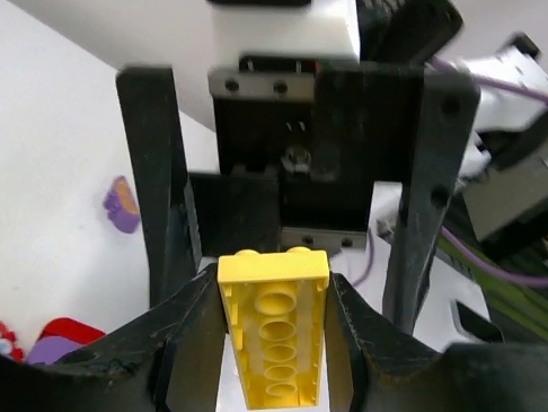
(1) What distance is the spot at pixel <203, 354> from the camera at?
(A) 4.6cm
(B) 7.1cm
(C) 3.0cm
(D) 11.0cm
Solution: D
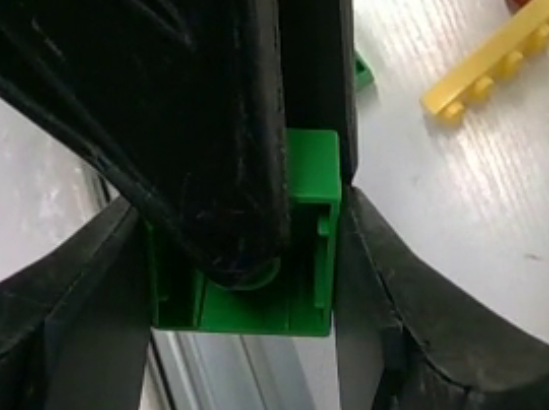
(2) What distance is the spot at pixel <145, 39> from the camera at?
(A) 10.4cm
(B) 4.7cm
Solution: A
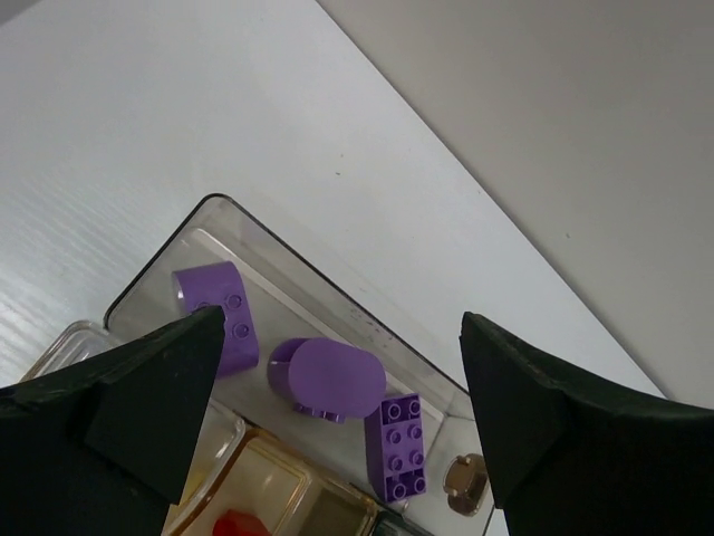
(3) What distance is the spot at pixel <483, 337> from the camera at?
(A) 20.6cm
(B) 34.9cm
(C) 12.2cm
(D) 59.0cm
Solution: C
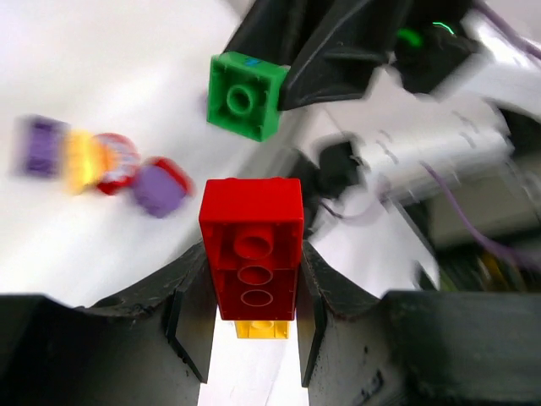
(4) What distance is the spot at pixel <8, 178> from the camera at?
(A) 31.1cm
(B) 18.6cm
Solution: A
